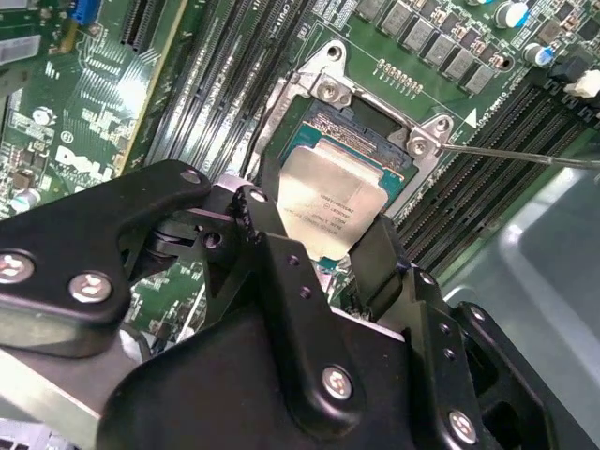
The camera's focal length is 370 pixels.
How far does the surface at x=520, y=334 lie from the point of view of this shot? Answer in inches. roughly 6.2 in
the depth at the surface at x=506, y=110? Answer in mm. roughly 156 mm
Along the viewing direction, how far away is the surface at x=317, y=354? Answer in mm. roughly 64 mm
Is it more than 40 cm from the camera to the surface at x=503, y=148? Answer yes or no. no
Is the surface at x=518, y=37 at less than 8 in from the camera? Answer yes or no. yes
